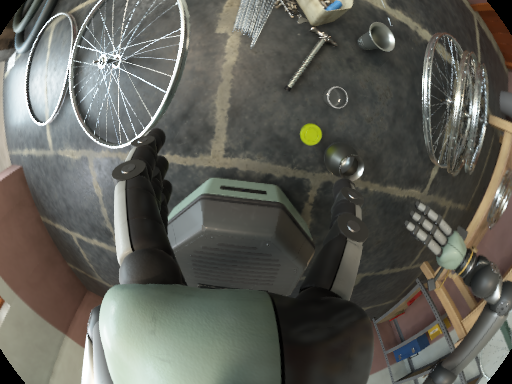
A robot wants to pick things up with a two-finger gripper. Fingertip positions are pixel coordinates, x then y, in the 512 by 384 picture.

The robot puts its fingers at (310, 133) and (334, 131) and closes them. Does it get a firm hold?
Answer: No

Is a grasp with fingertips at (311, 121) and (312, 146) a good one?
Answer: Yes

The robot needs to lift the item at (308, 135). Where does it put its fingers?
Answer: [[297, 136], [322, 132]]

